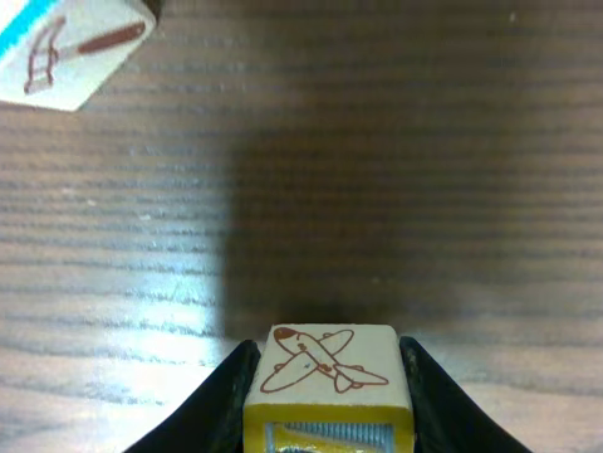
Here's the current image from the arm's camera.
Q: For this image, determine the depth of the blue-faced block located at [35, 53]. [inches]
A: Its depth is about 2.8 in.
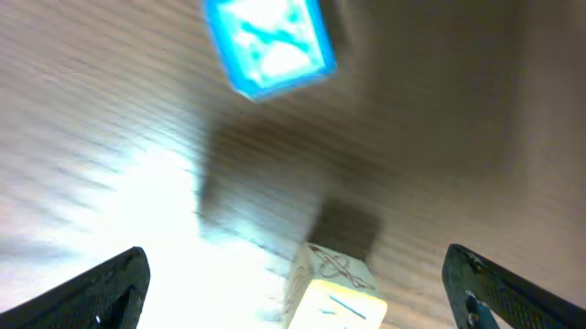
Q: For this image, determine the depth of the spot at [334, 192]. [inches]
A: Its depth is about 5.0 in.
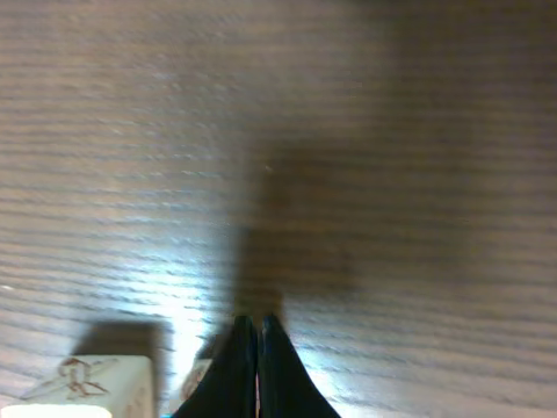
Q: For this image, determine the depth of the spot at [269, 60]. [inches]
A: Its depth is about 4.6 in.
